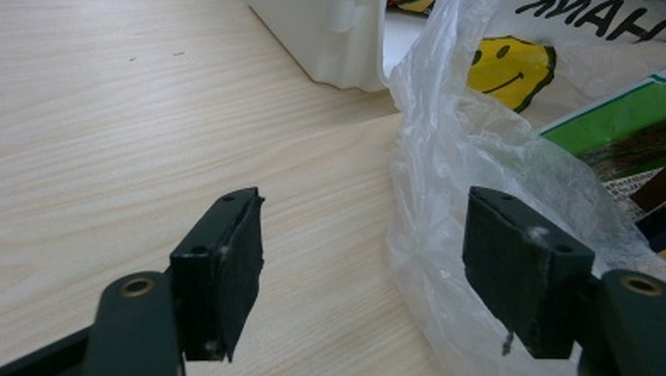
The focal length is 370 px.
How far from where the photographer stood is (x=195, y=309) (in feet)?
0.228

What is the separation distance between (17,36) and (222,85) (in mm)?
154

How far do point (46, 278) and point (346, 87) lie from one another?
0.216 metres

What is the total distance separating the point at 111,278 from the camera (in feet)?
0.545

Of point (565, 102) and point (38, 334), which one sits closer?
point (38, 334)

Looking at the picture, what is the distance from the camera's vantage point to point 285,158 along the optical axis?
0.760 feet

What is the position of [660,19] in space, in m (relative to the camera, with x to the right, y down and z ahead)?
(0.207, -0.107, 0.230)

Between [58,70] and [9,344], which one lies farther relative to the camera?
[58,70]

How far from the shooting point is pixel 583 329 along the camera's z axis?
6.7cm

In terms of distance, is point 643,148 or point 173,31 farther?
point 173,31

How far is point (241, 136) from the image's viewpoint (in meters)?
0.238

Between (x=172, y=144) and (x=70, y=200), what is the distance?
0.061 metres

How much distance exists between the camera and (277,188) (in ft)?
0.703

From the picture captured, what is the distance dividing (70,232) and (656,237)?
0.845ft

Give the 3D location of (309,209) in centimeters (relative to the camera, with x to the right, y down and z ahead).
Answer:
(-1.3, 1.2, 20.8)

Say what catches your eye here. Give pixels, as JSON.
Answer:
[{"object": "clear plastic bag", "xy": [483, 136]}]

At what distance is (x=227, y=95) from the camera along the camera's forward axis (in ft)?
0.862

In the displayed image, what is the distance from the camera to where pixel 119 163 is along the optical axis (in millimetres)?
209
